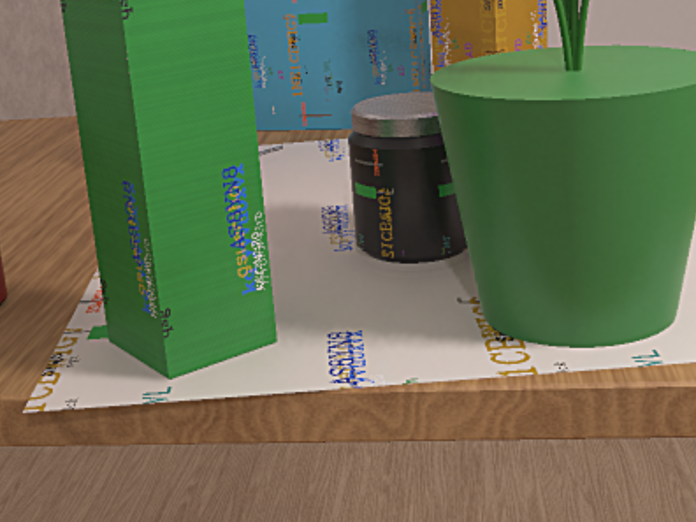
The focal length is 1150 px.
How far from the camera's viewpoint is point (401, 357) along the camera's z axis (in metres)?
0.600

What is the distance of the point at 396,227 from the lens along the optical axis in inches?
28.46

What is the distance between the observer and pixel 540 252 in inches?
22.69

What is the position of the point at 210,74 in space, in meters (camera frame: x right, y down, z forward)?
(-0.068, -0.092, 0.566)

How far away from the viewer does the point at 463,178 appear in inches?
23.40

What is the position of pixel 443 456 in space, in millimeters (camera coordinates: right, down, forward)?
(160, 327, 1960)

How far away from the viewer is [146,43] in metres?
0.541

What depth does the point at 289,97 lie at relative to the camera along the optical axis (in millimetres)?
1114

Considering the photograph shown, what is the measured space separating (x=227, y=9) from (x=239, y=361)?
0.183m

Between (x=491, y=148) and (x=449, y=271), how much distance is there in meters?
0.164

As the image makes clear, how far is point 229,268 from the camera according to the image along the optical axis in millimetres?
599

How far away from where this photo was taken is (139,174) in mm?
559

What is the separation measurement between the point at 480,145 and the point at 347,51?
539 mm

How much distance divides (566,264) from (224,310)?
177mm

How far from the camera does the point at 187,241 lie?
580 millimetres

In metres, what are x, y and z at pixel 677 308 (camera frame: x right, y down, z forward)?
(0.175, 0.025, 0.622)
